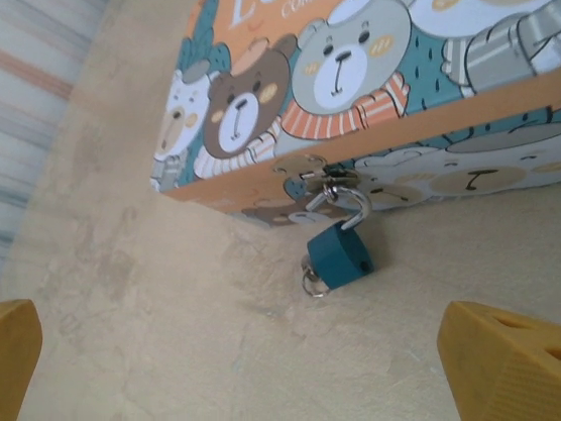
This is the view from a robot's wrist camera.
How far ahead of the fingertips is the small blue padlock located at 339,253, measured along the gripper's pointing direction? 6.5 centimeters.
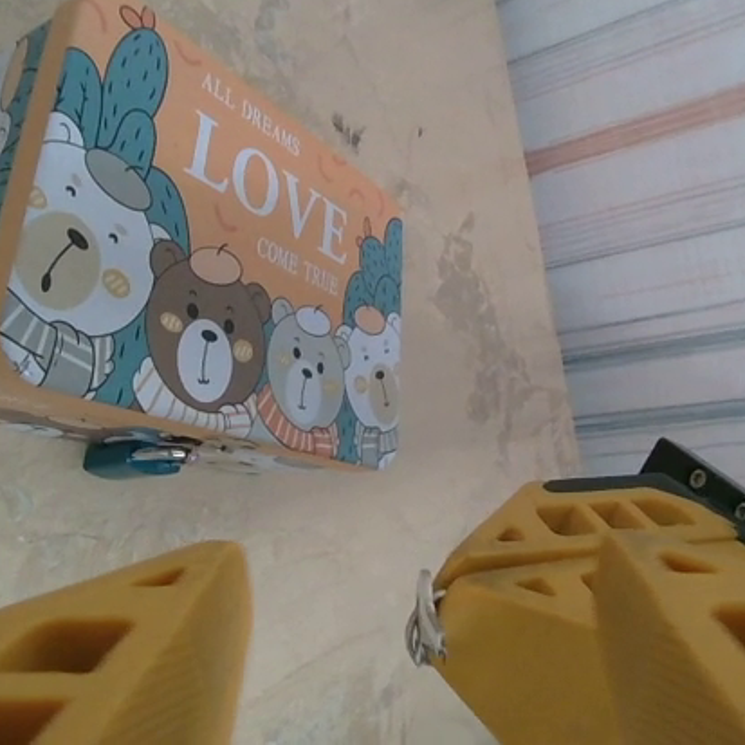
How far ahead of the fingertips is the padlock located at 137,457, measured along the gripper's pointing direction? 13.0 centimeters.
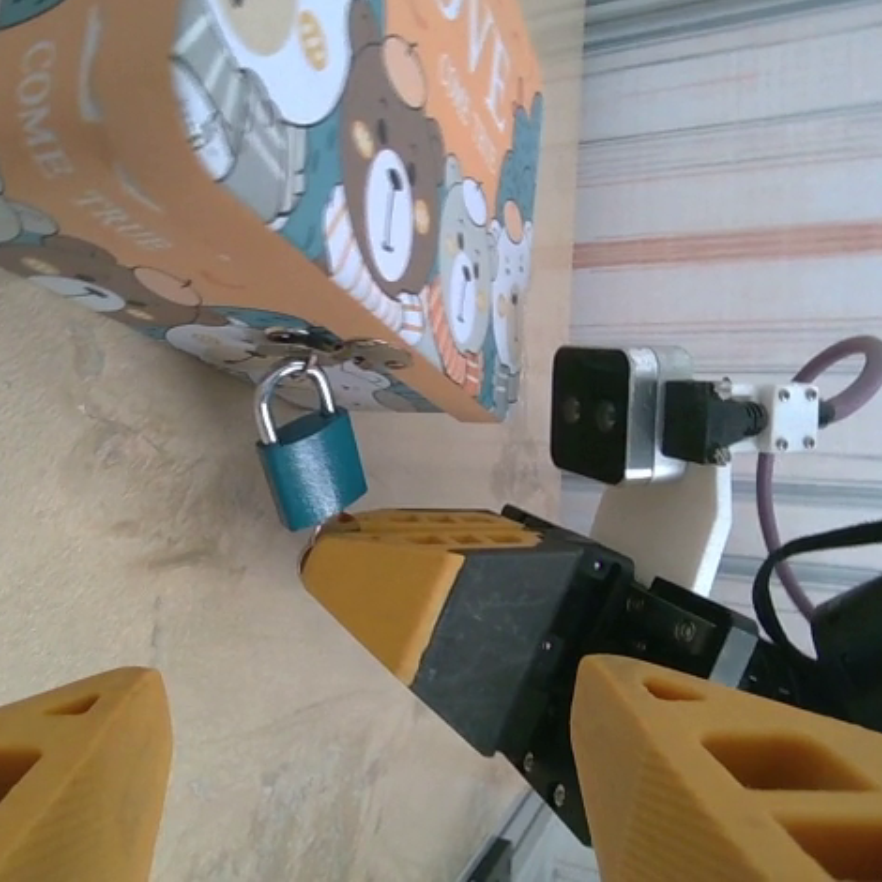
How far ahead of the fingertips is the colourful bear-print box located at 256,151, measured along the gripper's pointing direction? 4.4 centimeters.
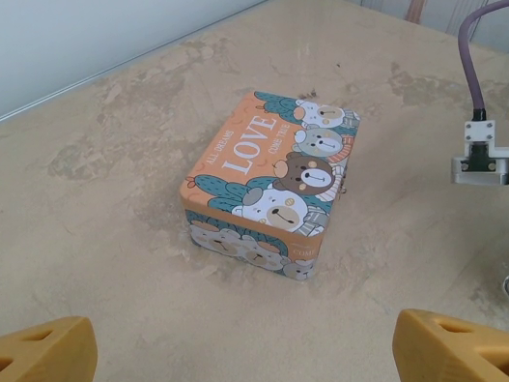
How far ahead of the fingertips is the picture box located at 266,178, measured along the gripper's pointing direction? 24.1 centimeters.
